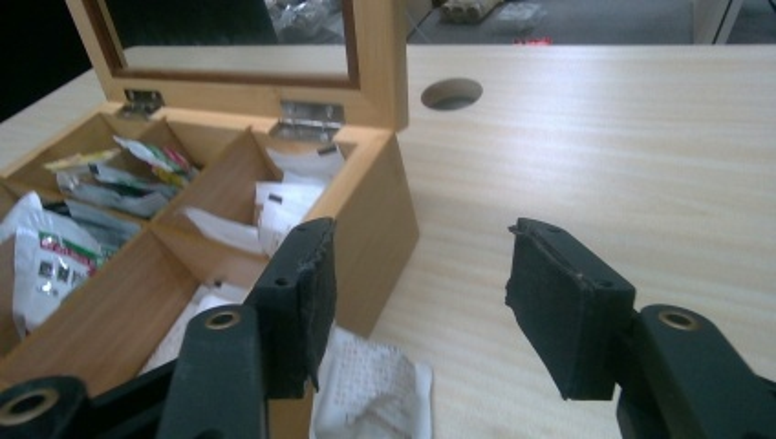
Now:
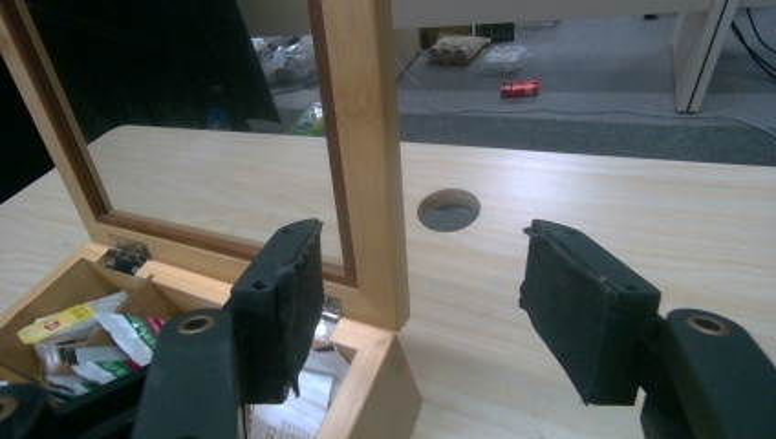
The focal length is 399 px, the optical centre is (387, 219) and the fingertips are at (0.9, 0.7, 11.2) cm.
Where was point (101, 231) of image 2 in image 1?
[117, 87]
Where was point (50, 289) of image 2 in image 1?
[72, 136]
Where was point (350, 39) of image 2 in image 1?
out of view
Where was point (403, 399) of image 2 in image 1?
[401, 213]
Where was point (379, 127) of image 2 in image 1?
out of view
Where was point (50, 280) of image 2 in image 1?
[71, 127]
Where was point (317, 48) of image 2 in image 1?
out of view
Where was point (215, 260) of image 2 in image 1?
[226, 92]
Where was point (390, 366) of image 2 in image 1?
[388, 165]
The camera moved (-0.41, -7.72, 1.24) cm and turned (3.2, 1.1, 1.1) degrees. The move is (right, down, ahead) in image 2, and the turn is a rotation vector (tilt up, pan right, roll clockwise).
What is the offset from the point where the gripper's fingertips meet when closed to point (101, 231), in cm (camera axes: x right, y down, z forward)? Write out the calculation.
In image 1: (117, 87)
Lens distortion: small
With the camera's turn undone = (117, 87) rotated by (-3.2, -1.1, -1.1) degrees = (108, 115)
Shift in y = 115 - 231 = -116 px
Pixels from centre = 115 - 219 = -104 px
Depth = (focal length · move down - pixels from centre · move ahead) / shift = (399 · (-7.72) - (-104) · 1.24) / (-116) = (-3080.28 - (-128.96)) / (-116) = -2951.32 / (-116) = 25.4 cm
Right of the camera ≈ -18.4 cm
Down from the camera ≈ 0.8 cm
From the fingertips = (right, down, depth) - fingertips = (-18.4, 0.8, 25.4) - (0.9, 0.7, 11.2) = (-19.3, 0.1, 14.2) cm
Between the fingers? no
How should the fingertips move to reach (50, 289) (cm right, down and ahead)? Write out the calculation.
In image 1: (72, 136)
Lens distortion: small
With the camera's turn undone = (72, 136) rotated by (-3.2, -1.1, -1.1) degrees = (61, 164)
Shift in y = 164 - 289 = -125 px
Pixels from centre = 164 - 219 = -55 px
Depth = (focal length · move down - pixels from centre · move ahead) / shift = (399 · (-7.72) - (-55) · 1.24) / (-125) = (-3080.28 - (-68.2)) / (-125) = -3012.08 / (-125) = 24.1 cm
Right of the camera ≈ -20.6 cm
Down from the camera ≈ 4.3 cm
From the fingertips = (right, down, depth) - fingertips = (-20.6, 4.3, 24.1) - (0.9, 0.7, 11.2) = (-21.5, 3.6, 12.9) cm
Between the fingers? no
